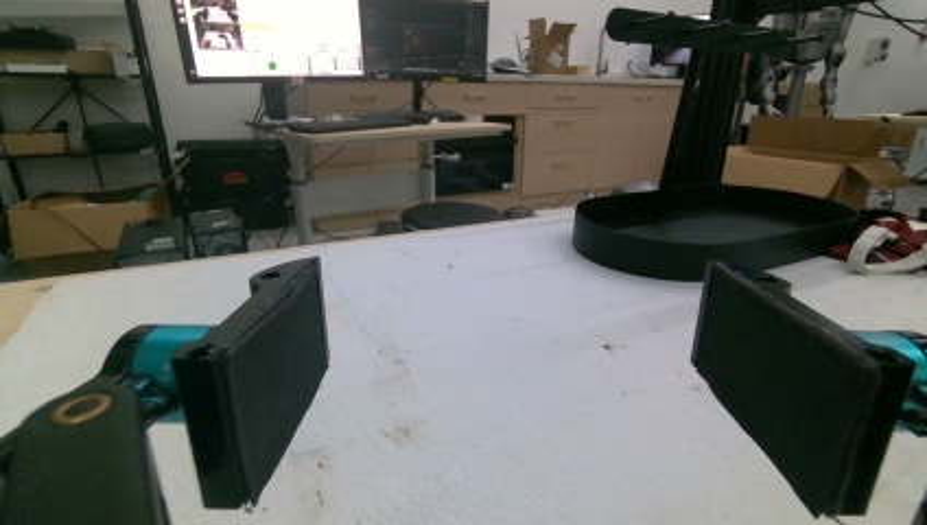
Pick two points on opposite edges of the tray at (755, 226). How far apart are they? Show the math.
True span ≈ 24.6 cm
Edge pixels: (573, 232), (851, 232)
Span in the image = 851 - 573 = 278 px
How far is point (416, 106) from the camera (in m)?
2.196
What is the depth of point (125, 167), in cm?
278.3
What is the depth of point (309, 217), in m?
1.890
